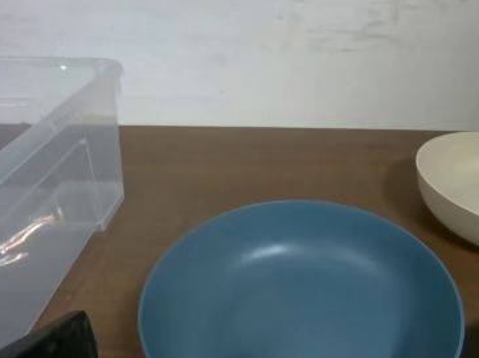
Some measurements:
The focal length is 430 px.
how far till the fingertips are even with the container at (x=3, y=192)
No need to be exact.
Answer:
In the pointing direction, the distance still to close between the jaws and the container at (x=3, y=192) is 15 centimeters.
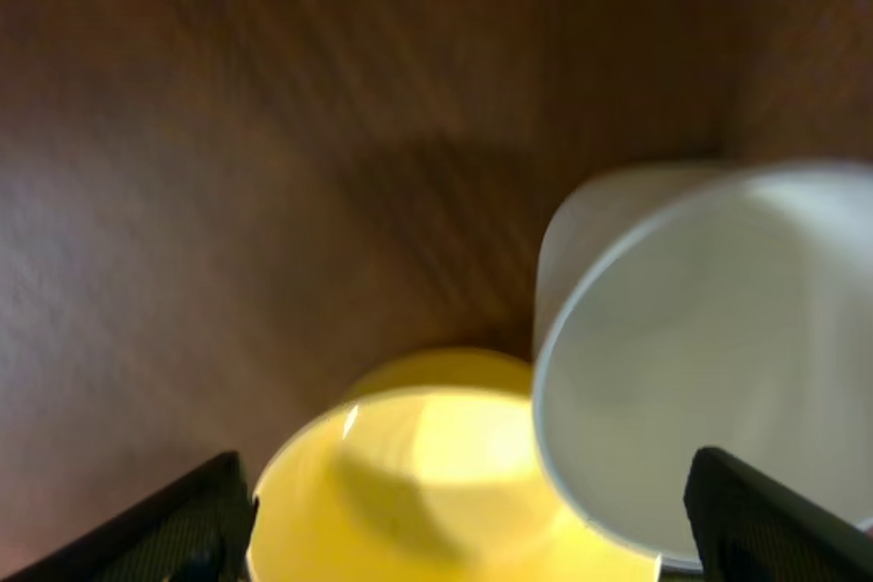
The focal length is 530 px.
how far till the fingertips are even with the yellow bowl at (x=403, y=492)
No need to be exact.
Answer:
In the pointing direction, the distance still to close between the jaws and the yellow bowl at (x=403, y=492) is 7 centimeters.
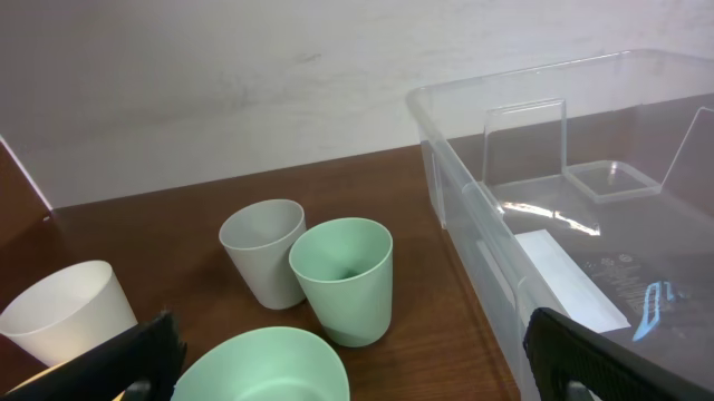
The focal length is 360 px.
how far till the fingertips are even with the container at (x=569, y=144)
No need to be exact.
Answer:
In the pointing direction, the distance still to close between the jaws and the container at (x=569, y=144) is 36 centimeters.
